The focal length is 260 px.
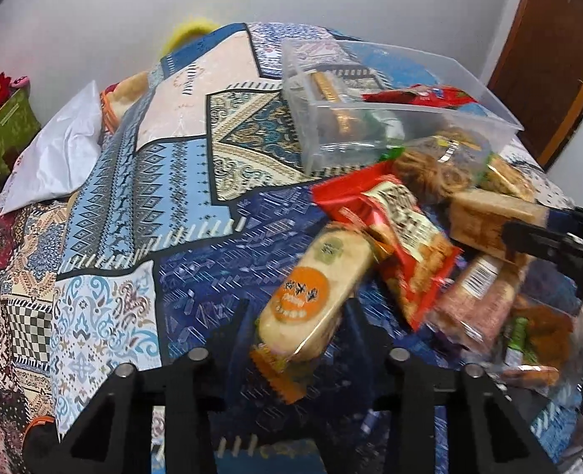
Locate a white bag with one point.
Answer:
[57,154]

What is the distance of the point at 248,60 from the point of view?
1.077 ft

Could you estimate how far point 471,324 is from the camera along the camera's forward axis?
109mm

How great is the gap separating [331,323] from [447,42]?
6.542 feet

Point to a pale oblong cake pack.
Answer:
(317, 288)

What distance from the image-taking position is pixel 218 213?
19.9 centimetres

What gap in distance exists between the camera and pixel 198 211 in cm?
20.0

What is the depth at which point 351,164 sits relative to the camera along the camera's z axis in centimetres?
22.6

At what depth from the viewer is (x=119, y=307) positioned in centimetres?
16.2

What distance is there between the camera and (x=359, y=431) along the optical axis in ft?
0.346

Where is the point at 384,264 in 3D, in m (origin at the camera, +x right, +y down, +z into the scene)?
(0.053, 0.016, 0.140)

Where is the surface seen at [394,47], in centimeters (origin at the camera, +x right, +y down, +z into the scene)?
(13.0, -24.5, 24.6)

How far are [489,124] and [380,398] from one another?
261mm

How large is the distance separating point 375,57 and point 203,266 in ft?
1.101

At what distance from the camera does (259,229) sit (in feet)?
0.619

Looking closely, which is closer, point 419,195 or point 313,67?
point 419,195

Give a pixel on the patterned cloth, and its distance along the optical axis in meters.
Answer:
(183, 145), 0.245 meters

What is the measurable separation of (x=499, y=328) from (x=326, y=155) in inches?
7.28

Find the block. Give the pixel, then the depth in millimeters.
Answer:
[488, 221], 137 millimeters

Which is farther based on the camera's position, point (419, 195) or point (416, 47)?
point (416, 47)

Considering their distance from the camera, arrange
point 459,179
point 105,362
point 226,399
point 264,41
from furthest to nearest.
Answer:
point 264,41 > point 459,179 > point 105,362 > point 226,399
